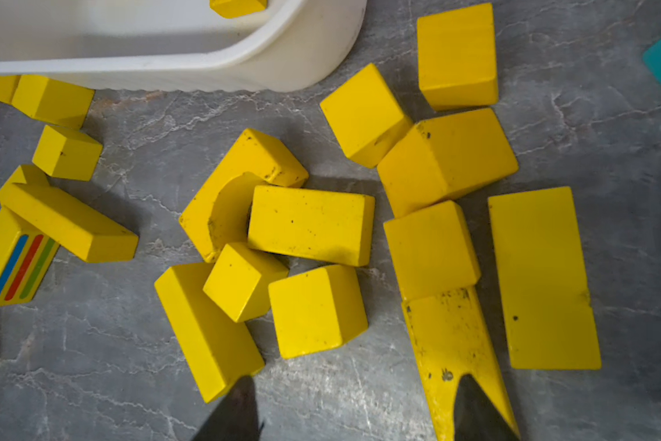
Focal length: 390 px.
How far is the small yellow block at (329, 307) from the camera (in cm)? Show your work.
Real size ≈ 3.9 cm
Edges: (274, 320), (362, 300)
Size in the image = √((362 − 274)² + (320 − 300)²) = 90 px
Distance from the camera = focal length × real size / size in the image = 390 × 3.9 / 90 = 16.9 cm
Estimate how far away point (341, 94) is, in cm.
17.1
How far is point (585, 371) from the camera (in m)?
0.150
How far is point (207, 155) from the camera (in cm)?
23.2
